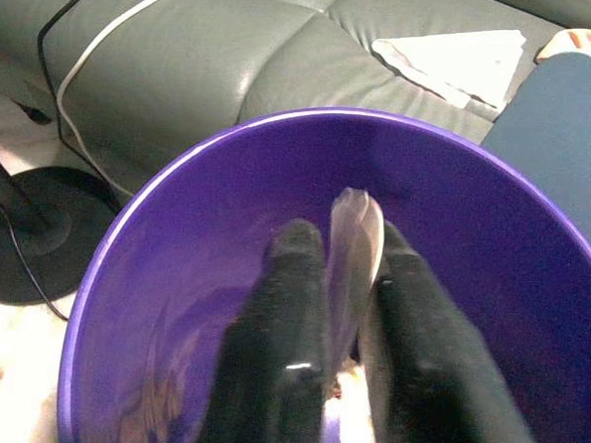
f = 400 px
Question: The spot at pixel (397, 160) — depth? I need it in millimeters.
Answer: 282mm.

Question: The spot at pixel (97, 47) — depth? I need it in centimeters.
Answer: 52.1cm.

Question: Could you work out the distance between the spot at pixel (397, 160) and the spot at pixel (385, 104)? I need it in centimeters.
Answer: 23.5cm.

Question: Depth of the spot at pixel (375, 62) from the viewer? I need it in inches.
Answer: 21.4in.

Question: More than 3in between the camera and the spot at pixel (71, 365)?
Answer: Yep.

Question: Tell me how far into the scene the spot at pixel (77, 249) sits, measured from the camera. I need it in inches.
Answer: 30.9in.

